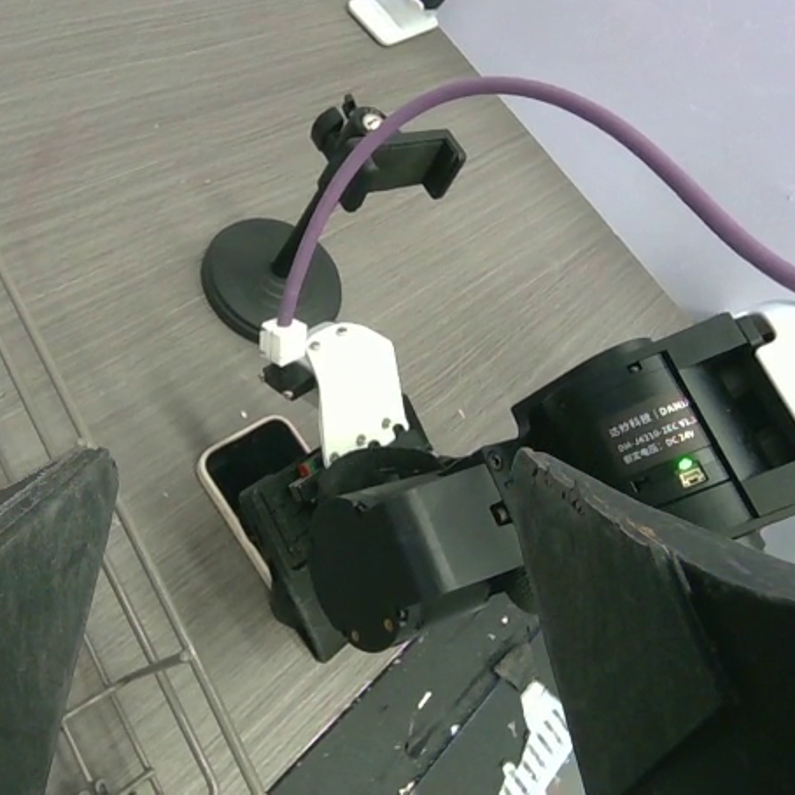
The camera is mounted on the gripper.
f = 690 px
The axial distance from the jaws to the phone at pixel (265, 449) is 18.1 centimetres.
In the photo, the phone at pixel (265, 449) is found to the left of the gripper.
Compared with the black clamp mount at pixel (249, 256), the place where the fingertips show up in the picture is lower.
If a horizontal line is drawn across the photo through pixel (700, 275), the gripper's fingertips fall below it.
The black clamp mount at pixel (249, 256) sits 39.0 centimetres from the gripper's fingertips.
